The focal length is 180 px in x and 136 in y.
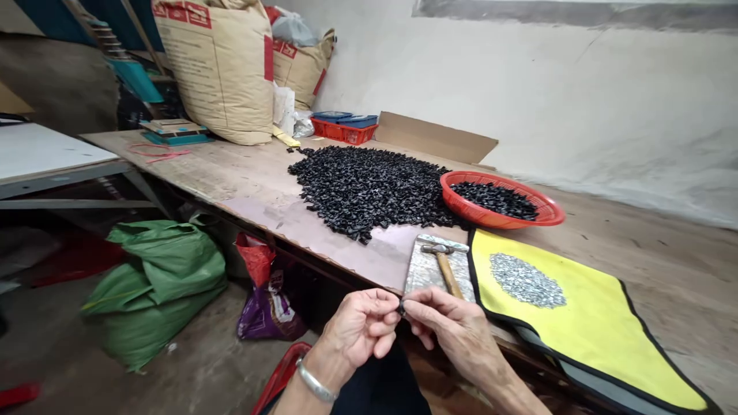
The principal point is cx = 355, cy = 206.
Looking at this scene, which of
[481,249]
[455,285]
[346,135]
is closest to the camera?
[455,285]

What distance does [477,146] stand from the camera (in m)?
0.908

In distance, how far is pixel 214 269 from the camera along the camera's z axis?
690 mm

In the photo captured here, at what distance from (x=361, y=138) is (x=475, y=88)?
21.32 inches

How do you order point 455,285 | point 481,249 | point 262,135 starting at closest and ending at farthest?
point 455,285, point 481,249, point 262,135

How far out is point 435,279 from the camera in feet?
1.061

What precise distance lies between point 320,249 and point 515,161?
104.9 cm

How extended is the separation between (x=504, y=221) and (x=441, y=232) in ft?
0.470

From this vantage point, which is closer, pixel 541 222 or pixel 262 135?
pixel 541 222

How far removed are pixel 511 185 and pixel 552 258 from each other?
0.995 ft

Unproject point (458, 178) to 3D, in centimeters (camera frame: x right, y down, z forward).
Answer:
(34.6, -12.5, 61.1)

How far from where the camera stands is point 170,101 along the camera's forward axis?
1144 millimetres

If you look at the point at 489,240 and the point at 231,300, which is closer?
the point at 489,240

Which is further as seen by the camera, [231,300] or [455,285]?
[231,300]

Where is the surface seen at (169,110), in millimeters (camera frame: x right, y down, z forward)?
(-1184, -809, 1155)

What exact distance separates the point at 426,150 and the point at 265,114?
82.0cm

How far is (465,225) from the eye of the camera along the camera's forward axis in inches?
19.08

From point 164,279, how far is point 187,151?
22.76 inches

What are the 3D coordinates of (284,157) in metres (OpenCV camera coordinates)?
(-0.275, -0.252, 0.710)

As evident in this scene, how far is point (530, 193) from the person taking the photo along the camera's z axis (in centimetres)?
55.5

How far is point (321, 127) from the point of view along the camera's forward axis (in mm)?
966

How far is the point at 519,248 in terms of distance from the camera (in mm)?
438

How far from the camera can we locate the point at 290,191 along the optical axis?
523 mm
